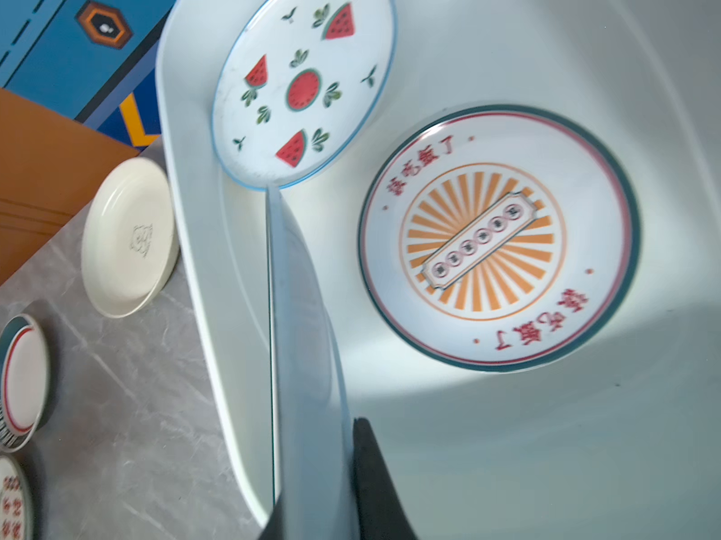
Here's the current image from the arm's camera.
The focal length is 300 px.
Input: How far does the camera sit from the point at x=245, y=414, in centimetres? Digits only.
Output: 21.4
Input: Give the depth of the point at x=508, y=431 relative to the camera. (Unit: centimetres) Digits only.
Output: 21.9
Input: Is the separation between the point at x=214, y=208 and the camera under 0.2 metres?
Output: No
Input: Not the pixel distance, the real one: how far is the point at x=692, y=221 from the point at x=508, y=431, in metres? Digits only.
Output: 0.161
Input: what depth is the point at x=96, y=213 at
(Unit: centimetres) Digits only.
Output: 41.0
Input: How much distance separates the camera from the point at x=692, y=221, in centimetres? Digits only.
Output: 19.0
